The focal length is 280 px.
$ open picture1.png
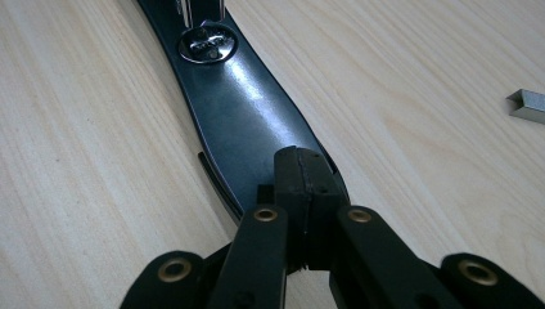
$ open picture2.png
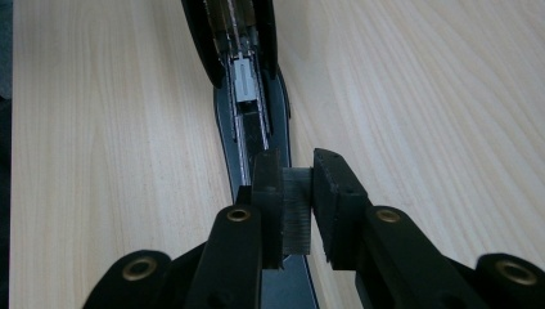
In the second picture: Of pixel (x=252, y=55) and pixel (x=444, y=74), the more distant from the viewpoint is pixel (x=444, y=74).
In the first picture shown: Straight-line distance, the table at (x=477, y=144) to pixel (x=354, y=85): 3in.
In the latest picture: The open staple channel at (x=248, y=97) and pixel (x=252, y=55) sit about 1in from each other.
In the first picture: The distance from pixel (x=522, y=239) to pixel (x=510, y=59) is 5in.
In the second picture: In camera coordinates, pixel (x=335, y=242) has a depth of 3in.
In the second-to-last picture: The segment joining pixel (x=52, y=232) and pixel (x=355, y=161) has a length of 5in.
